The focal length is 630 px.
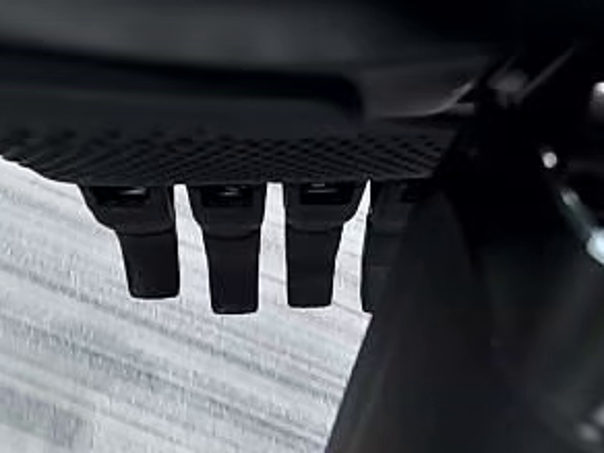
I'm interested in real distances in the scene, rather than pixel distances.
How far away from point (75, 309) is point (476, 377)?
25.57 inches

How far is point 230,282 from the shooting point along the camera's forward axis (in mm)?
176

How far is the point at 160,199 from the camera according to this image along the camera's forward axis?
0.137 m

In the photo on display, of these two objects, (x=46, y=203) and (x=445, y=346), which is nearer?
(x=445, y=346)

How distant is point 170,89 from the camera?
6.5 centimetres

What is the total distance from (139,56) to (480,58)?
34 mm

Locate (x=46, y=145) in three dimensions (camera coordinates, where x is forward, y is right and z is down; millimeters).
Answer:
(78, -32, -10)

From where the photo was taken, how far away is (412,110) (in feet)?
0.229

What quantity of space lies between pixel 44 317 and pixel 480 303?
65.7cm

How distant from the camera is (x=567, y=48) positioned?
6.2 centimetres

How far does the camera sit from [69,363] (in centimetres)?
63.0

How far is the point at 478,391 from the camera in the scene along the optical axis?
0.065 metres

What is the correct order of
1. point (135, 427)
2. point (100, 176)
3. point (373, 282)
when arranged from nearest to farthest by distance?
point (100, 176), point (373, 282), point (135, 427)

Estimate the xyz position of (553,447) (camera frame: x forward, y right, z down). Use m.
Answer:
(0.060, 0.024, 0.021)

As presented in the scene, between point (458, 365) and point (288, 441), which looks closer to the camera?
point (458, 365)

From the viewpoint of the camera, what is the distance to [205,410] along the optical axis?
2.089 ft

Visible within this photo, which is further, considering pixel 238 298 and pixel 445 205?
pixel 238 298

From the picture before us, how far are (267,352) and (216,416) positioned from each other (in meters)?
0.088

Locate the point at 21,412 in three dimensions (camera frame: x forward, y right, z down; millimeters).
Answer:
(598, -275, 183)

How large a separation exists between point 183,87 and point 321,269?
101mm

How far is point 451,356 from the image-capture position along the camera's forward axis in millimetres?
69

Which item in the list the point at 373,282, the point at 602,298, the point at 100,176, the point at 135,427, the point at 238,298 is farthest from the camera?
the point at 135,427

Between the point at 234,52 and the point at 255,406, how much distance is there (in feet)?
2.050
